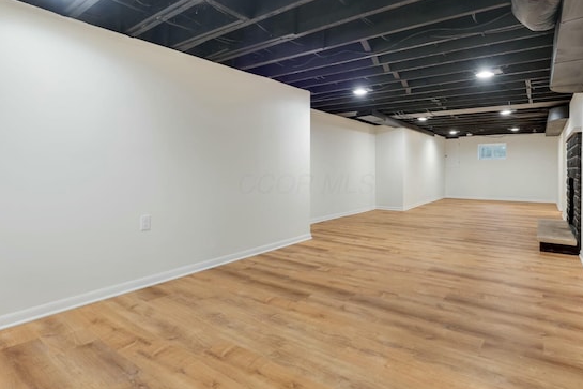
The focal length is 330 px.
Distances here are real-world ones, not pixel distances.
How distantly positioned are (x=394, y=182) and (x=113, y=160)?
7.08 metres

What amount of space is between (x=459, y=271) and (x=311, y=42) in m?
2.86

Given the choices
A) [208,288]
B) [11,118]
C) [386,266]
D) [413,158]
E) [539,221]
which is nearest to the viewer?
[11,118]

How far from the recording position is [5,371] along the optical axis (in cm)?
192

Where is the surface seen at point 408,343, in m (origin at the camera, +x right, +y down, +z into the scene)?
(0.74, 0.94, 2.08)

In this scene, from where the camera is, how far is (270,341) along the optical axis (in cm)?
216

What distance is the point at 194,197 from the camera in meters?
3.56

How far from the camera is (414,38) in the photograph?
2.92m

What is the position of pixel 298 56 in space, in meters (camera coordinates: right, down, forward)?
(0.08, -1.48, 3.46)

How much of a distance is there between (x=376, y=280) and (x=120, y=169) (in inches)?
103

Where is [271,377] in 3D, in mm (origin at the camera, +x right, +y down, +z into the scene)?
(-104, 969, 1785)

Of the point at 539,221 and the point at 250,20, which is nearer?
the point at 250,20

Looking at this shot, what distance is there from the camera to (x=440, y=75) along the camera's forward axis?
3995 millimetres

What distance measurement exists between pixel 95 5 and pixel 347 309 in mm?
3026

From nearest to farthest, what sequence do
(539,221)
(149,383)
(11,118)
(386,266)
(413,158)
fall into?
(149,383), (11,118), (386,266), (539,221), (413,158)

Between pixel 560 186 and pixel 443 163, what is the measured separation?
4056mm

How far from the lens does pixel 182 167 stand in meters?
3.43

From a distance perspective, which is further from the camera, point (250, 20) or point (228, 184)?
point (228, 184)

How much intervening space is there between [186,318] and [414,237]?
3.97m

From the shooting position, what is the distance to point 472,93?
16.2 feet

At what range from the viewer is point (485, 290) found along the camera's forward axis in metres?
2.94

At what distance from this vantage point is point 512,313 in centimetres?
247
